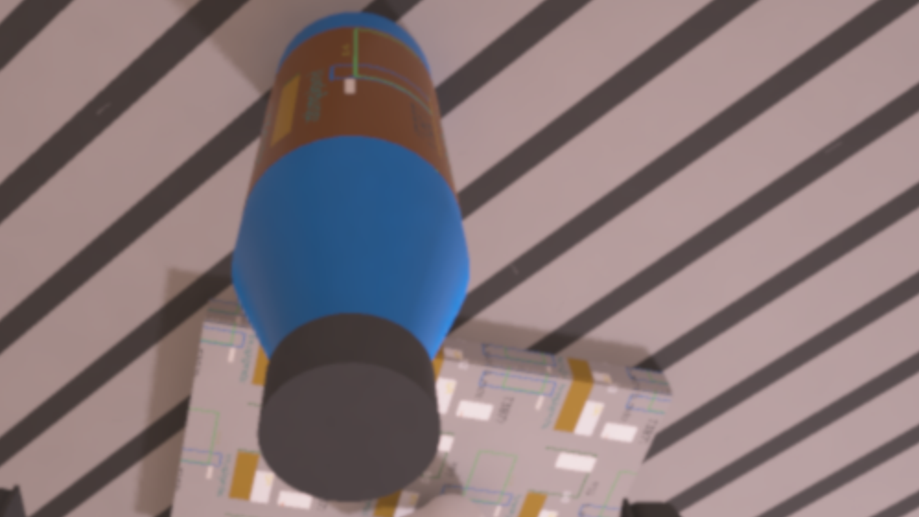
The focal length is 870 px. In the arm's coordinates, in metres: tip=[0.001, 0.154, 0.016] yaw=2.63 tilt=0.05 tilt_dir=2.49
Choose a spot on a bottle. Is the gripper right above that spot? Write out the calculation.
Bottle: at (350, 260)
Going straight down, the gripper lands at: (325, 416)
Offset right in the picture ≈ 0.004 m
Offset up in the picture ≈ 0.013 m
Picture right, in the arm's axes = (cos(yaw), sin(yaw)) = (cos(2.63), sin(2.63)) = (-0.872, 0.490)
Picture up, in the arm's axes = (-sin(yaw), cos(yaw)) = (-0.490, -0.872)
Move = offset right × picture right + offset up × picture up = 0.004 × (-0.872, 0.490) + 0.013 × (-0.490, -0.872) = (-0.010, -0.009) m
New position = tip + move = (0.001, 0.154) + (-0.010, -0.009) = (-0.009, 0.145) m
Distance to move = √((-0.010)² + (-0.009)²) = 0.013 m
Lined up (within 0.02 m)? 0.013 < 0.02, so yes
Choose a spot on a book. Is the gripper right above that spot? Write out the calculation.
Book: at (496, 453)
Going straight down, the gripper lands at: (325, 416)
Offset right in the picture ≈ 0.057 m
Offset up in the picture ≈ -0.151 m
Picture right, in the arm's axes = (cos(yaw), sin(yaw)) = (cos(2.63), sin(2.63)) = (-0.872, 0.490)
Picture up, in the arm's axes = (-sin(yaw), cos(yaw)) = (-0.490, -0.872)
Move = offset right × picture right + offset up × picture up = 0.057 × (-0.872, 0.490) + (-0.151) × (-0.490, -0.872) = (0.024, 0.160) m
New position = tip + move = (0.001, 0.154) + (0.024, 0.160) = (0.025, 0.314) m
Distance to move = √(0.024² + 0.160²) = 0.162 m
Lined up (within 0.02 m)? 0.162 ≥ 0.02, so no
